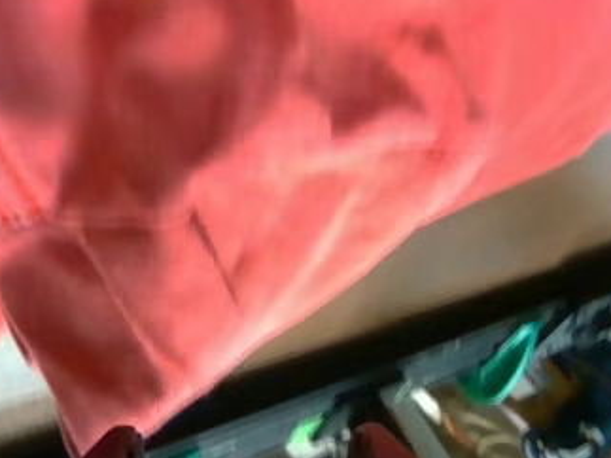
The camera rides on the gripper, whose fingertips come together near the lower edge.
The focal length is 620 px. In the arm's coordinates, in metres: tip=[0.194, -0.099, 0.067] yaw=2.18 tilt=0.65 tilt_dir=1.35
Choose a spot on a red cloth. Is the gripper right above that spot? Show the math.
Red cloth: pixel (207, 144)
Spot straight below the gripper: (102, 170)
Offset right in the picture ≈ 0.024 m
Offset up in the picture ≈ -0.001 m
Picture right, in the arm's axes = (cos(yaw), sin(yaw)) = (cos(2.18), sin(2.18)) = (-0.572, 0.820)
Picture up, in the arm's axes = (-sin(yaw), cos(yaw)) = (-0.820, -0.572)
Move = offset right · picture right + offset up · picture up = 0.024 · (-0.572, 0.820) + (-0.001) · (-0.820, -0.572) = (-0.013, 0.020) m
Target = tip + move = (0.194, -0.099) + (-0.013, 0.020) = (0.181, -0.079) m
Distance to move = √((-0.013)² + 0.020²) = 0.024 m
Lined up (within 0.02 m)? 0.024 ≥ 0.02, so no
